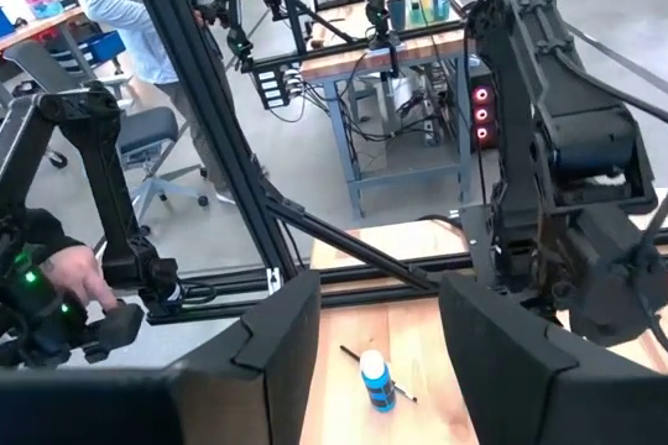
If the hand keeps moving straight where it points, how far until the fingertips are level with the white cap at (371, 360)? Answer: Looks like 295 mm.
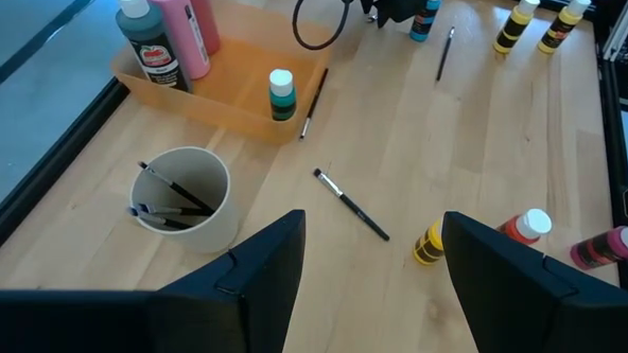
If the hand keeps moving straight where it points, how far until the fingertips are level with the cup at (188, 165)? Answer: Looks like 222 mm.
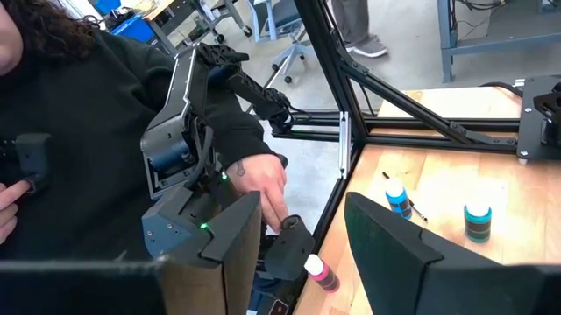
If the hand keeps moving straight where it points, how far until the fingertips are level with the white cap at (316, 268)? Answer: Looks like 262 mm.
